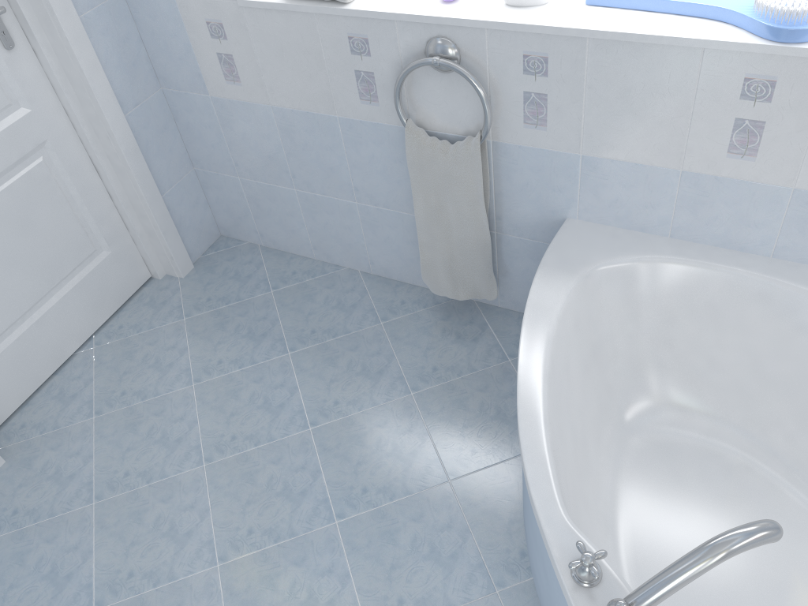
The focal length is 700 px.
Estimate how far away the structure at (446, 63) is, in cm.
189.4
